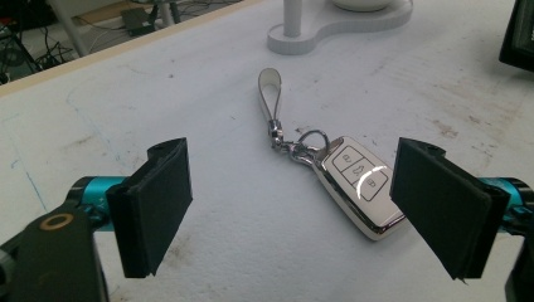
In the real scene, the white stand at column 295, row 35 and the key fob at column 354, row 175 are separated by 20.9 centimetres, point to point.
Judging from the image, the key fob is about 6.4 centimetres long.
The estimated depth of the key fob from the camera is 16.3 centimetres.
